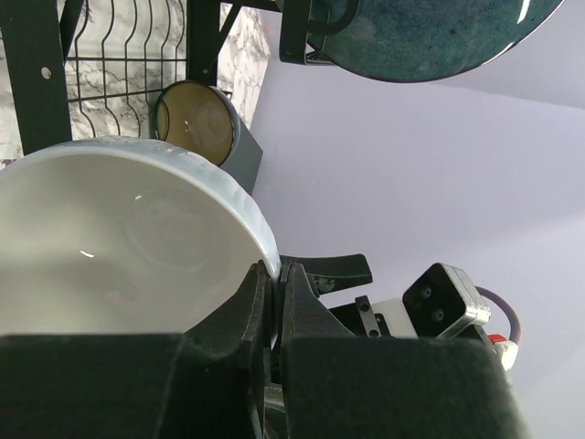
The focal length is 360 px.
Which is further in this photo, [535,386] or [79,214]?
[535,386]

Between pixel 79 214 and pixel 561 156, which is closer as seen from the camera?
pixel 79 214

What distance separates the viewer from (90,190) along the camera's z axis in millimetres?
139

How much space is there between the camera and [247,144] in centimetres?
80.0

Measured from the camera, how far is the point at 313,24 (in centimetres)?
22.5

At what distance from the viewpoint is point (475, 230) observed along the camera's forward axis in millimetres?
859

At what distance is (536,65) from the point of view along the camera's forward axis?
0.813 metres

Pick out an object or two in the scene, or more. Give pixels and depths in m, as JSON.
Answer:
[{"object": "bowl", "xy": [119, 238], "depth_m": 0.162}]

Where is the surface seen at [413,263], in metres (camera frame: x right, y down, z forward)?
(0.288, 0.097, 0.874)

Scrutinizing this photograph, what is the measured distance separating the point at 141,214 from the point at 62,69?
18.7cm

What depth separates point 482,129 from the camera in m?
0.886

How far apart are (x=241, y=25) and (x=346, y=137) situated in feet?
1.203

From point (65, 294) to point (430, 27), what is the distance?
25.2cm

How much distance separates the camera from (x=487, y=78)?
870 millimetres

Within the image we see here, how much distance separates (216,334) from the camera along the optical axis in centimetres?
7.4

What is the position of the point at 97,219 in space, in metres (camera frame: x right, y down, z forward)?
(-0.084, -0.002, 0.151)

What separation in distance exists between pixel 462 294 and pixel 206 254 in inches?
6.11

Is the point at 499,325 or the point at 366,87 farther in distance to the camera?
the point at 366,87
